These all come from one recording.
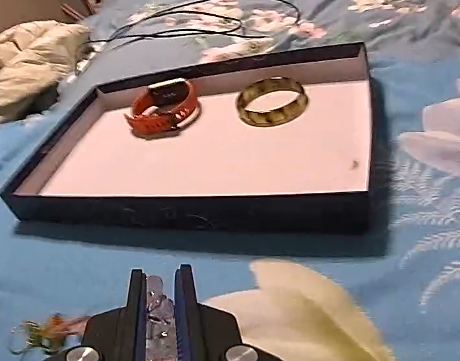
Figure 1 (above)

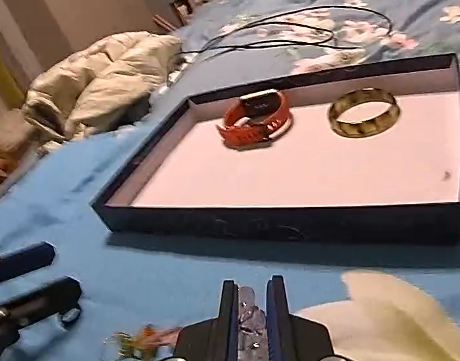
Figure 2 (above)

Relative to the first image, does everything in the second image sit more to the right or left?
Right.

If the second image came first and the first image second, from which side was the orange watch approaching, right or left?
Right.

